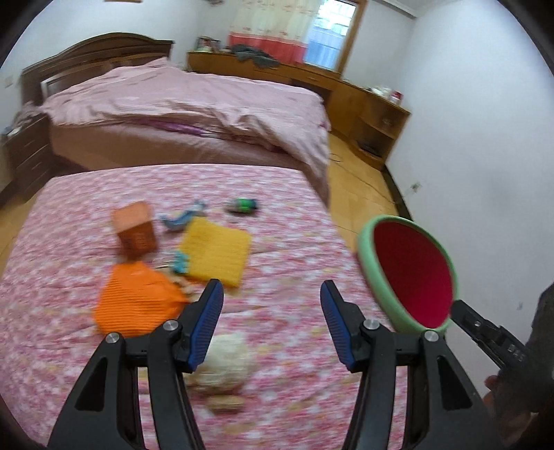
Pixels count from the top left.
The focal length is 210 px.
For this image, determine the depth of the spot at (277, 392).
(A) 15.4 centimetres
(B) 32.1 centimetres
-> A
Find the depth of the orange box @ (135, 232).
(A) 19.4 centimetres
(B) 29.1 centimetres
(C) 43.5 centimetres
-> A
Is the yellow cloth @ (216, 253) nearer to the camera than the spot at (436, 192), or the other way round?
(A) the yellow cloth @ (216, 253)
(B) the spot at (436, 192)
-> A
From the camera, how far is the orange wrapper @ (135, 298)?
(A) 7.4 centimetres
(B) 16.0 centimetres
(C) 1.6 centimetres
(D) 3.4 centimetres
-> B
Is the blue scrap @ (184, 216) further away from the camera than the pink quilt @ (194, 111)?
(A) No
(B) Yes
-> A
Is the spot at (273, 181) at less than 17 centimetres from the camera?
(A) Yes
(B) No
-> B
